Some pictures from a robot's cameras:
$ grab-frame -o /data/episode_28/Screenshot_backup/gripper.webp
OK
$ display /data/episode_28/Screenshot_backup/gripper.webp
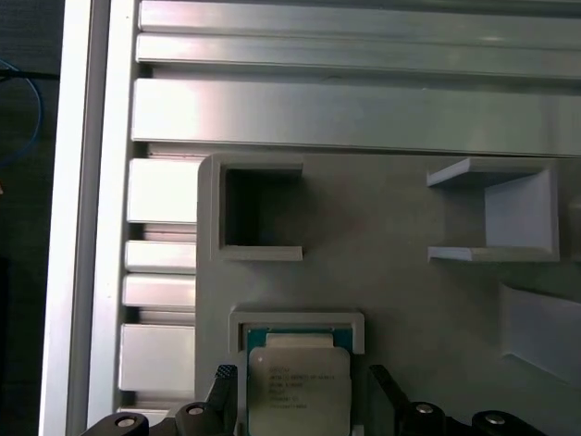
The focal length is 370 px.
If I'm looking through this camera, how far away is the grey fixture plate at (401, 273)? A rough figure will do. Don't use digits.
Seventeen centimetres
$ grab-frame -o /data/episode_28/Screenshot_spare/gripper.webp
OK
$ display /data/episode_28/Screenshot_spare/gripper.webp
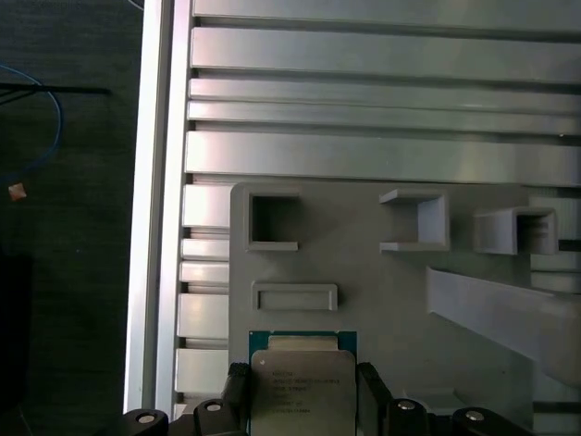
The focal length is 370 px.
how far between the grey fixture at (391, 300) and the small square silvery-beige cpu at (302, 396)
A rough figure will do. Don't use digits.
Fourteen centimetres
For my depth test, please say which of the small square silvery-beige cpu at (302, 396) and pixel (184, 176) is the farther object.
Pixel (184, 176)
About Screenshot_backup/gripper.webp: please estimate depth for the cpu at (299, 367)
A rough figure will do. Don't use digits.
Fifteen centimetres
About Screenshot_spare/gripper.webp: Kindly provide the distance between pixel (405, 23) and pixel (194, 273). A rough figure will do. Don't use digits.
Twenty-four centimetres
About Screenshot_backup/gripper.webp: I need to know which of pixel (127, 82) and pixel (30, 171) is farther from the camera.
Pixel (30, 171)
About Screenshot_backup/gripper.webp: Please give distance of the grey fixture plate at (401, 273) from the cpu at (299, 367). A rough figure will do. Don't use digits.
Six centimetres
